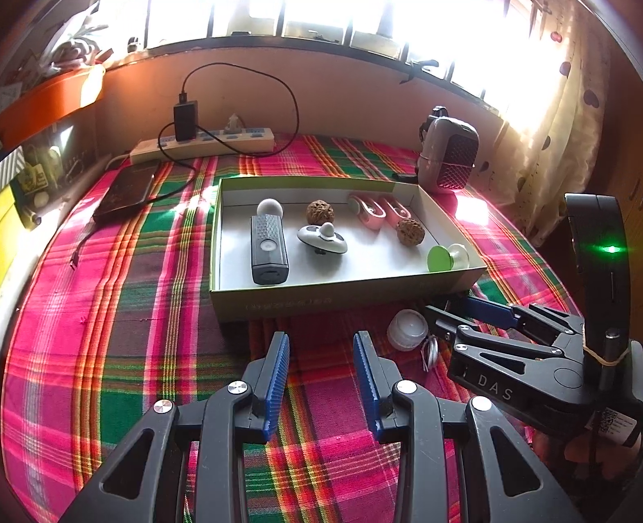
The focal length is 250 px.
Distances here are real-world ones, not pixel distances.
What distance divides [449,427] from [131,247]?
0.889 ft

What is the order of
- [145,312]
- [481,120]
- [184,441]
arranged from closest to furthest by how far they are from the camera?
[184,441] < [145,312] < [481,120]

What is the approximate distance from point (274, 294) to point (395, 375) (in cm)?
9.1

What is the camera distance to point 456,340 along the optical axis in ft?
0.417

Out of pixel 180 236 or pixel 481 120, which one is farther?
pixel 481 120

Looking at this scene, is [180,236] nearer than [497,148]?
Yes

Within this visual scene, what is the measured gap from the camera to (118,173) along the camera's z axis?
30.0cm

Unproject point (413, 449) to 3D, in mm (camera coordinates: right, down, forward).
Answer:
(24, 47, 48)

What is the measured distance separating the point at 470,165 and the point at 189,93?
0.541 meters

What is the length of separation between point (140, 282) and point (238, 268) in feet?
0.290

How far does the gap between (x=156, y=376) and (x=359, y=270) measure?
7.17 inches

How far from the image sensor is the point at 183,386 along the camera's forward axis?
0.408ft

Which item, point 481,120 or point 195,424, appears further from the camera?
point 481,120

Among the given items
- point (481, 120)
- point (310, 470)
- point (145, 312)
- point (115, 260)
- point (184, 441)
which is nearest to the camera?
point (184, 441)

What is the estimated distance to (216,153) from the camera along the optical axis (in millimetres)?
360

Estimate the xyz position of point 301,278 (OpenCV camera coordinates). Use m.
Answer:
(-0.016, 0.013, 0.202)

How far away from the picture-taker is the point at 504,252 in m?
0.307

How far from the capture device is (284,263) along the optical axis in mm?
181

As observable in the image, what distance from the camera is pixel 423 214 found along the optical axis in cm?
29.5

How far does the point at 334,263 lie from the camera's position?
221mm

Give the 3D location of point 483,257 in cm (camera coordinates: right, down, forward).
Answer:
(20.9, -0.7, 27.7)

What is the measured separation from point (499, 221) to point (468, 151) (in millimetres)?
148

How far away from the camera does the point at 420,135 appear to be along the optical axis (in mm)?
401
